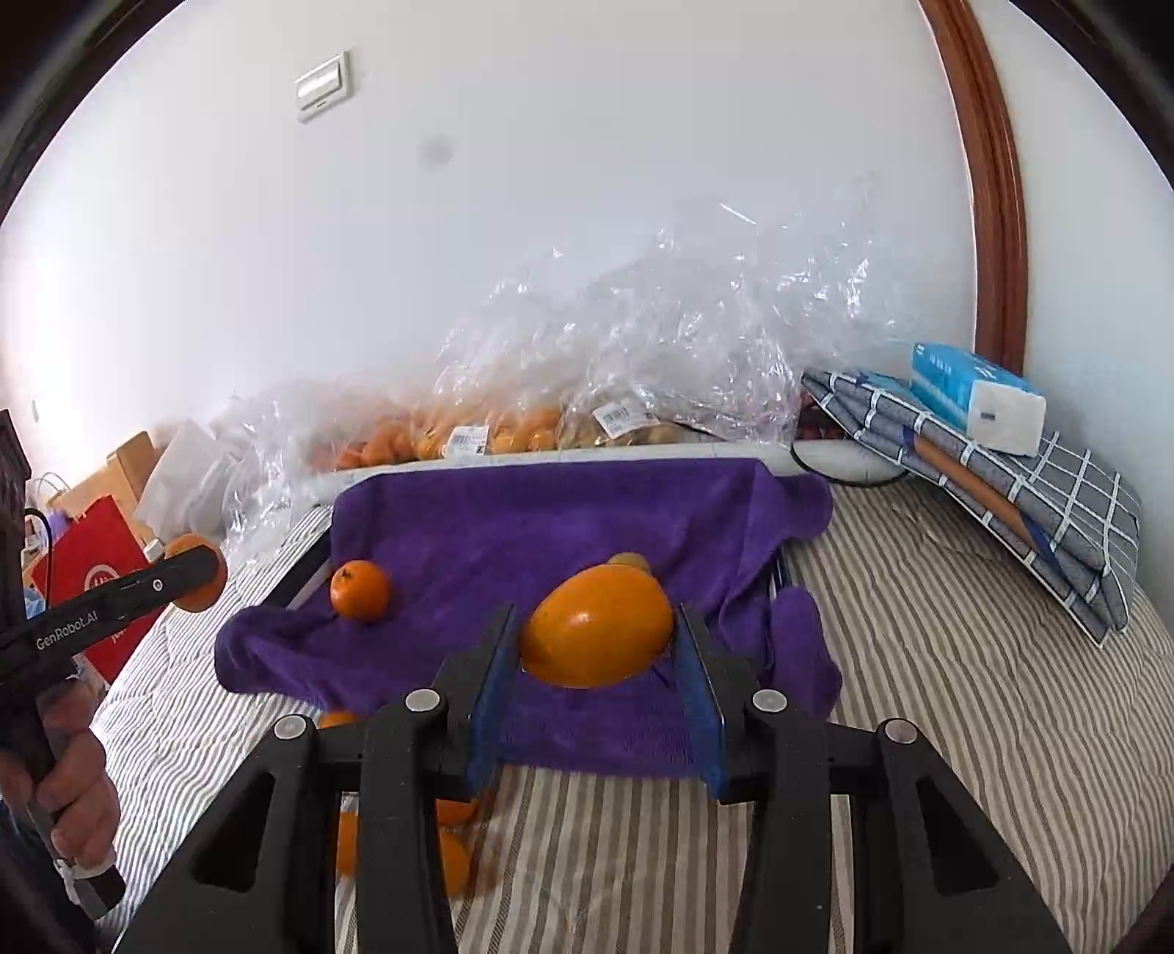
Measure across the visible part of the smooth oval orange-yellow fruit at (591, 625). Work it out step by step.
True size ≈ 2.9 cm
Edge pixels: (570, 578), (618, 682)
Apparent size = √((618 - 570)² + (682 - 578)²) = 115 px
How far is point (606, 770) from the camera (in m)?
0.167
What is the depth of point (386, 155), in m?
0.372
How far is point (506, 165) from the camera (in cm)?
38.2
